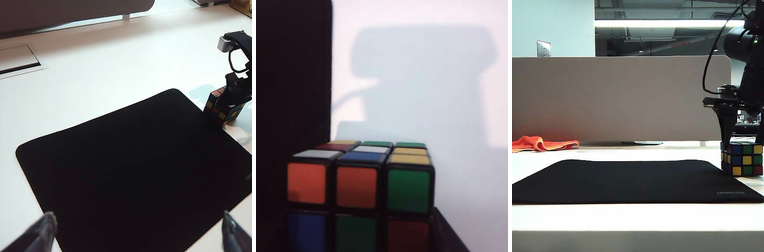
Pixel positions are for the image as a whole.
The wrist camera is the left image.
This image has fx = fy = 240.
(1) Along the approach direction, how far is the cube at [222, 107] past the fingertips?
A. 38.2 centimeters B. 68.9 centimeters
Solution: A
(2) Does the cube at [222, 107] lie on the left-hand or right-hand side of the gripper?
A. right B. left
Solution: A
